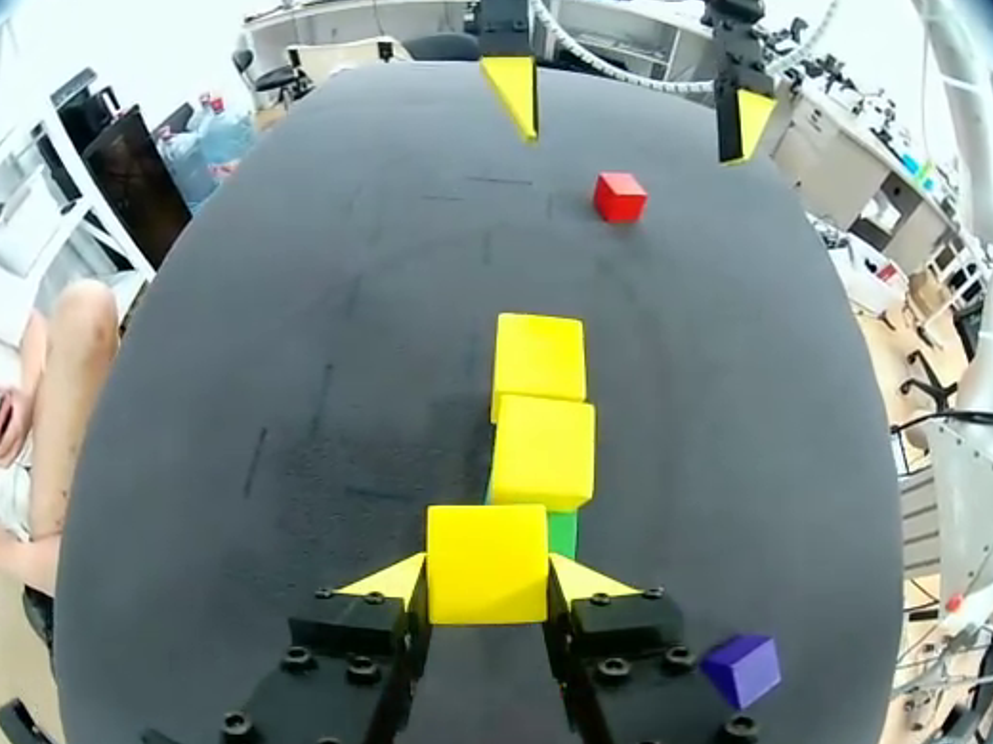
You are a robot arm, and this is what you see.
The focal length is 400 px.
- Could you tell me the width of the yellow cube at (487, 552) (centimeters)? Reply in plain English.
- The true width of the yellow cube at (487, 552) is 3.3 centimeters.
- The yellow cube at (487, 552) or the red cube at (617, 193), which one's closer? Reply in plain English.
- Looking at the red cube at (617, 193) and the yellow cube at (487, 552), the camera sits closer to the yellow cube.
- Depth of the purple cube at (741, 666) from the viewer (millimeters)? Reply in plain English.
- In camera coordinates, the purple cube at (741, 666) has a depth of 139 millimeters.
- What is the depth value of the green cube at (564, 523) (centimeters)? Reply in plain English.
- From the lens, the green cube at (564, 523) is about 13.8 centimeters away.
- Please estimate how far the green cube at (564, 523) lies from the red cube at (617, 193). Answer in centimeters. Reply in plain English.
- Going straight from the green cube at (564, 523) to the red cube at (617, 193) covers 25.2 centimeters.
